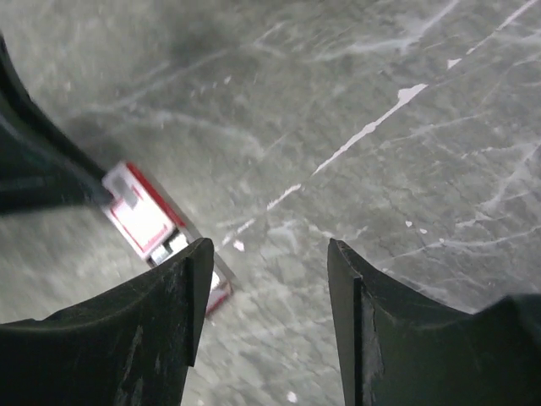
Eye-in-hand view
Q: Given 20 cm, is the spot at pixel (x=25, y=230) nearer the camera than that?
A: no
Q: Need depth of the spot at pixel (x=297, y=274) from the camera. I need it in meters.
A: It's 0.263 m away.
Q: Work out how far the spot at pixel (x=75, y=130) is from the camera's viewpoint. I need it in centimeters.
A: It's roughly 31.4 cm from the lens.
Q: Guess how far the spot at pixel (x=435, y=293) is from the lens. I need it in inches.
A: Roughly 9.5 in.
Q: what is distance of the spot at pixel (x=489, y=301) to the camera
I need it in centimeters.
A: The depth is 23.4 cm.
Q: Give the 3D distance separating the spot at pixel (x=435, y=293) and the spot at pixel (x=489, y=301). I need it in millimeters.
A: About 33 mm.
